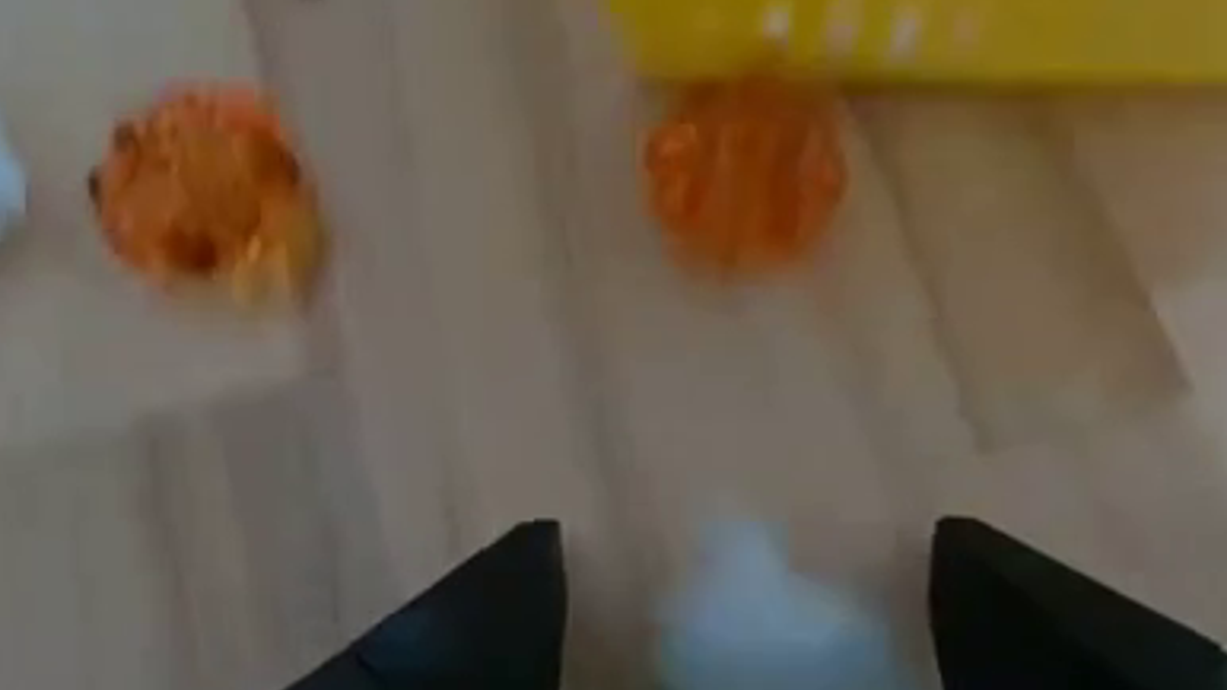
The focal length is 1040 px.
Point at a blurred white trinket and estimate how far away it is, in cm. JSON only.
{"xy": [780, 650], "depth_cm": 10.7}
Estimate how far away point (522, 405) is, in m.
0.116
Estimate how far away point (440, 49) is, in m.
0.131
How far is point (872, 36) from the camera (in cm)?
11.2
